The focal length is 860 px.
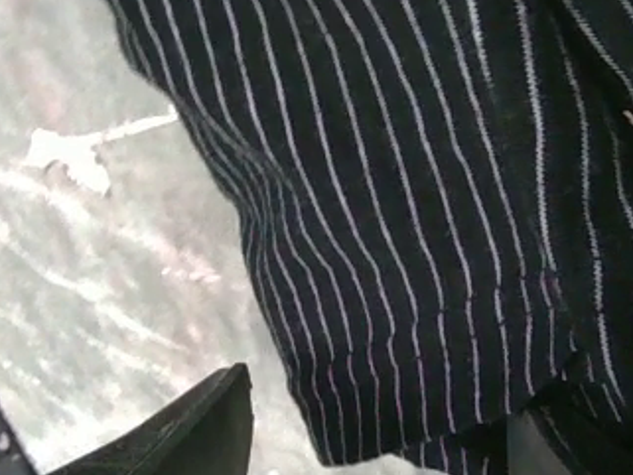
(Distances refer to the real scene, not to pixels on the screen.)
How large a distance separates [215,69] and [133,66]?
27 millimetres

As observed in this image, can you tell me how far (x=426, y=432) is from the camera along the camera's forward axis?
0.143m

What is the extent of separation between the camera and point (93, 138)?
8.08 inches

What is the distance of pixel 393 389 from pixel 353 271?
0.071 ft

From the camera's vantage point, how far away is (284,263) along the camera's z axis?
158 millimetres

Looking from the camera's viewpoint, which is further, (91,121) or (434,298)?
(91,121)

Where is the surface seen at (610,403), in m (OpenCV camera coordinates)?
(0.042, 0.024, 0.117)

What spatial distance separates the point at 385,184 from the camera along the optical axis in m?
0.133

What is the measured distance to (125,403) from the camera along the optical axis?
25.6cm

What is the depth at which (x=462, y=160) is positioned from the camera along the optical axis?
0.402ft

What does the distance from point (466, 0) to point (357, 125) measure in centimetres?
2.8

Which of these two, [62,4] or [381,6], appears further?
[62,4]

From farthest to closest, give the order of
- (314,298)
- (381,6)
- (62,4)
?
(62,4) > (314,298) > (381,6)

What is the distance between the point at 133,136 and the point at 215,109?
48mm

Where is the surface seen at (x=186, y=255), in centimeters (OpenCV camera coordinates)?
(-2.9, 0.4, 20.1)

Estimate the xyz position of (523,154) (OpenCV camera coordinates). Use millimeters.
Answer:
(28, -11, 115)

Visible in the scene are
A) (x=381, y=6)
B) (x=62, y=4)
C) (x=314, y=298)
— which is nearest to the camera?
(x=381, y=6)

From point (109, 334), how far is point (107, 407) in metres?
0.033

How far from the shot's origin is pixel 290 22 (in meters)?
0.136

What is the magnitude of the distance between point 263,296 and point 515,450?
0.062m

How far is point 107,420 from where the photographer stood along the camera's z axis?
0.887 ft

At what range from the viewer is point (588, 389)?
12.0 cm
